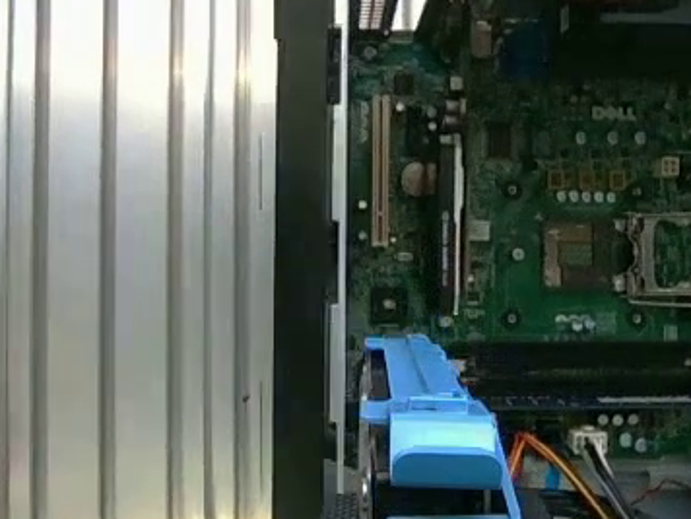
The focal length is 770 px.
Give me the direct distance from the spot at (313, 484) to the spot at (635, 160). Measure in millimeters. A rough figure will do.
Approximately 279 mm.
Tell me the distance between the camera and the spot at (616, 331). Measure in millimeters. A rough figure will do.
Approximately 445 mm.
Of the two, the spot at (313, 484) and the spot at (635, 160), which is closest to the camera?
The spot at (313, 484).
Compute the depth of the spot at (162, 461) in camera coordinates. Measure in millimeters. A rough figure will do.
Approximately 462 mm.
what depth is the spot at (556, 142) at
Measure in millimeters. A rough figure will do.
Approximately 445 mm.
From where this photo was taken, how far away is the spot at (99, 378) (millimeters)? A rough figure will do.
Approximately 463 mm.
